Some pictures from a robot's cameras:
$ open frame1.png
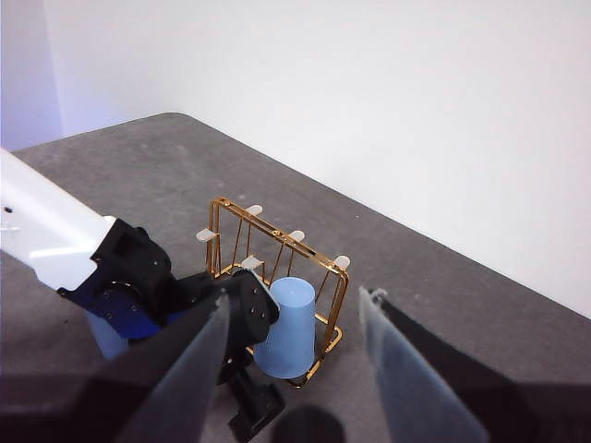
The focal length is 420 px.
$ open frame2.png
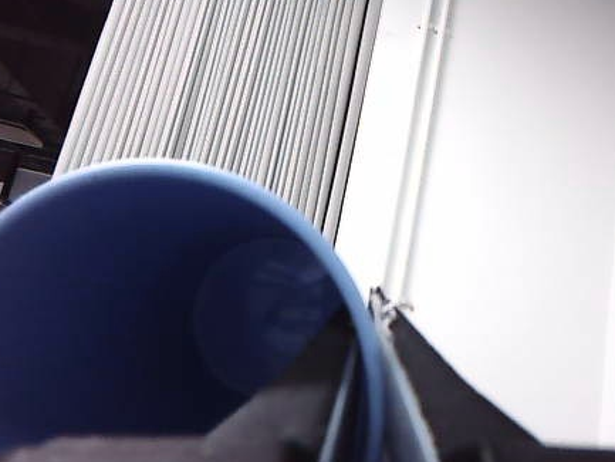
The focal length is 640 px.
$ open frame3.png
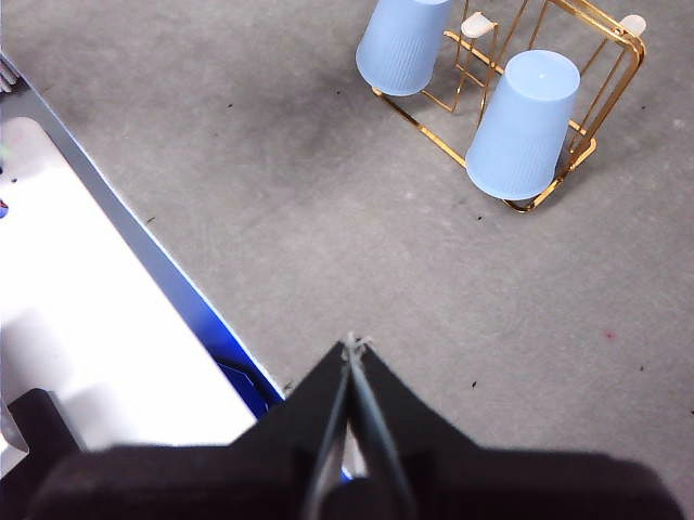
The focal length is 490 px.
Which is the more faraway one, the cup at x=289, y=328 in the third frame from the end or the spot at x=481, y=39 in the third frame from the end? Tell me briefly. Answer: Farther: the spot at x=481, y=39 in the third frame from the end
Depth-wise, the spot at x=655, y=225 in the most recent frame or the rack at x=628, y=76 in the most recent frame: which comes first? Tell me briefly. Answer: The rack at x=628, y=76 in the most recent frame is the nearer one.
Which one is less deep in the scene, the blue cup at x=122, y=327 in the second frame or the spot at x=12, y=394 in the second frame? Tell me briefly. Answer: That would be the spot at x=12, y=394 in the second frame.
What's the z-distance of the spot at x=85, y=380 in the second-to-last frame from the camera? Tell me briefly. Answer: Maybe 15.4 centimeters.
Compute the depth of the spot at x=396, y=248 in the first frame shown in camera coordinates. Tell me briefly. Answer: Depth: 84.9 centimeters.
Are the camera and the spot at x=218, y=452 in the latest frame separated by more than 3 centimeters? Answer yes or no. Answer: yes
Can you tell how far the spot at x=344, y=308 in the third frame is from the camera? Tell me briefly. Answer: Maybe 45.2 centimeters.
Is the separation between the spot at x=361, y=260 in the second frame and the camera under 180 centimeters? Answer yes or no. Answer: yes
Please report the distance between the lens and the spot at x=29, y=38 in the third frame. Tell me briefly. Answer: 58.0 centimeters from the camera.
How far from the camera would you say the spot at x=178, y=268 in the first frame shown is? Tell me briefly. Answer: 69.9 centimeters, roughly.
